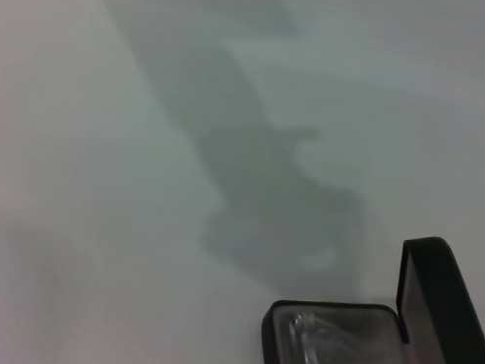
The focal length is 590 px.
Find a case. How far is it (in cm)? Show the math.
Location: (327, 348)
Endpoints: (265, 317), (476, 317)
Apparent size = 476 - 265 = 211 px
Real size ~ 9.1 cm
Distance = focal length * real size / apparent size = 590 * 9.1 / 211 = 25.4 cm
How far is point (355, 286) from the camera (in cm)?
30.7
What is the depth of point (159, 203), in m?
0.305
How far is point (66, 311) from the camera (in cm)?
25.6
